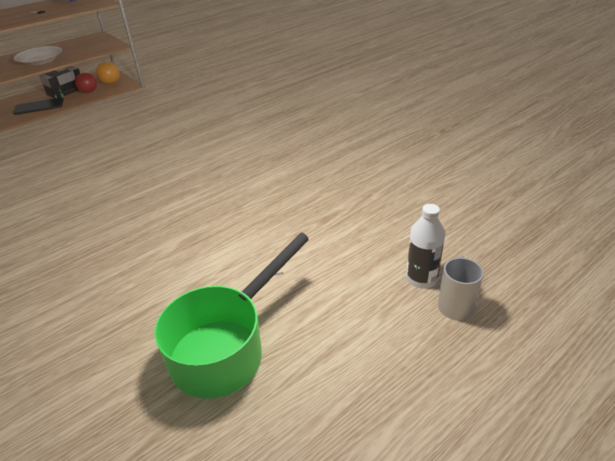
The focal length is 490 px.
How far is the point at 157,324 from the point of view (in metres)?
0.825

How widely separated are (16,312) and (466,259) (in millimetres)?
887

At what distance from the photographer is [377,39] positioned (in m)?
2.147

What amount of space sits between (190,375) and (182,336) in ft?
0.478

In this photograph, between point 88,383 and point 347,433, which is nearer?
point 347,433

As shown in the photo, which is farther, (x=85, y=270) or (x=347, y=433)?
(x=85, y=270)

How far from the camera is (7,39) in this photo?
2.417 meters

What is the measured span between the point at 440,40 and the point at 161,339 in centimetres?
180.1

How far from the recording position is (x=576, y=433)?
29.15 inches

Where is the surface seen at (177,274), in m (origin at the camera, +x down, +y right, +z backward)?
(0.094, -0.276, -1.054)

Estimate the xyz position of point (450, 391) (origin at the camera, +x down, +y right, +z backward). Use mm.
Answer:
(263, 233, -806)

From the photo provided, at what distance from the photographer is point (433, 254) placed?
0.930 m

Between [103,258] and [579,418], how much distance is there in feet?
3.177

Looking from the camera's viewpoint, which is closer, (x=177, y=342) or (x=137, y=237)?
(x=177, y=342)

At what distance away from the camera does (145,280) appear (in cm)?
104.6

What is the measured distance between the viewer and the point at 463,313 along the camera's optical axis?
0.906 metres

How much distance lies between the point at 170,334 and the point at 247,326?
13.9cm

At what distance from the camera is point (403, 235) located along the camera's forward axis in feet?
3.665

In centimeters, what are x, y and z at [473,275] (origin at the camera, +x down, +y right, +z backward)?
(8.3, 30.7, -91.6)

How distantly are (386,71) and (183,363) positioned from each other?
1.448 meters

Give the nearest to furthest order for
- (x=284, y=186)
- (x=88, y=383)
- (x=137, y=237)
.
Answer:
(x=88, y=383)
(x=137, y=237)
(x=284, y=186)

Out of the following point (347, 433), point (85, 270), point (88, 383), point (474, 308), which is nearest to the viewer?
point (347, 433)

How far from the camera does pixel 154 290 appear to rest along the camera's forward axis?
102.0cm
